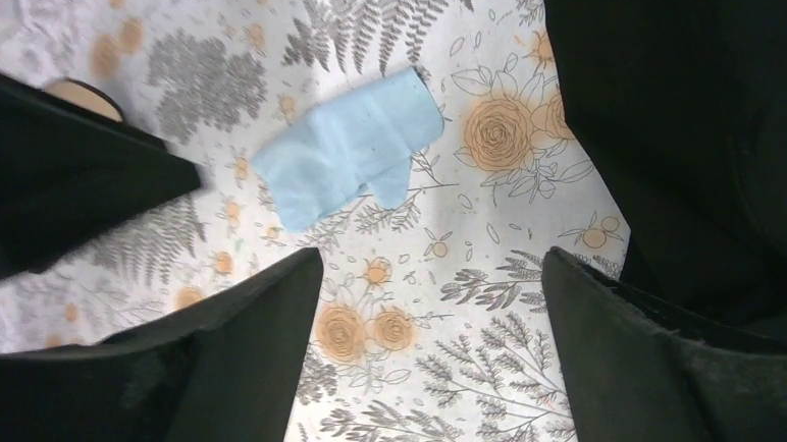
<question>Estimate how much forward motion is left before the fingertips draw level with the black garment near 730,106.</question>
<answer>6.6 centimetres.</answer>
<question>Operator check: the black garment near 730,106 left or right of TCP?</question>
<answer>Easy: right.</answer>
